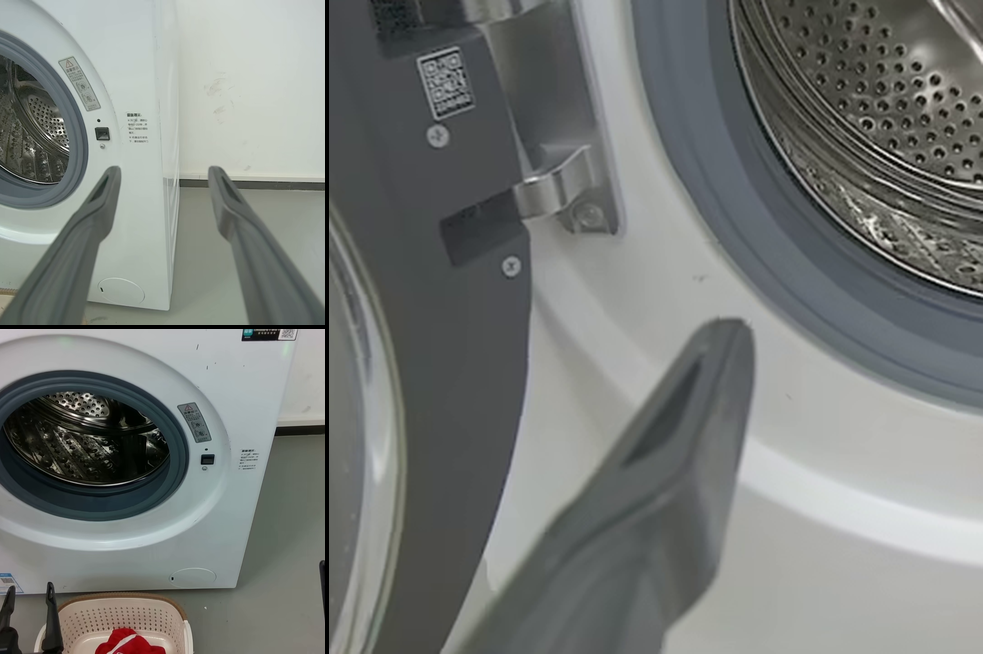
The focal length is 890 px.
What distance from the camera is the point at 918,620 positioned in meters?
0.455

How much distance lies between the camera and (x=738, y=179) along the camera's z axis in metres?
0.375

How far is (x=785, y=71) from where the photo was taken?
73.8cm

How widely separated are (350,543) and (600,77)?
19.6 cm

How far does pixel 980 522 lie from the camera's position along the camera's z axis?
1.395ft

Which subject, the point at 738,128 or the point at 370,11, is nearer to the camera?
the point at 370,11

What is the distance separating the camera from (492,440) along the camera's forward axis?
377mm

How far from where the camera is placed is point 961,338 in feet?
1.305

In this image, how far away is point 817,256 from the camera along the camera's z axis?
39.1 centimetres

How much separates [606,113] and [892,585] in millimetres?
266

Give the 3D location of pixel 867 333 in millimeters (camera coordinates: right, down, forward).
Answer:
(92, 4, 395)

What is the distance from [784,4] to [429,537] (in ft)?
1.677

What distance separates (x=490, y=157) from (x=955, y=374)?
8.26 inches

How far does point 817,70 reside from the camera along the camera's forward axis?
72.6cm

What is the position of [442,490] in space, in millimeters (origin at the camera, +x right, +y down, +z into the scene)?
(-73, 59, 361)

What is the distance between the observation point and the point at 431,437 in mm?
350

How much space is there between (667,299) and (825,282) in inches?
2.90

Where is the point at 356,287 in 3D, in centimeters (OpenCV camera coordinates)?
(-6.5, -0.9, 23.2)

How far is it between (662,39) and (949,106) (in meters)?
0.430
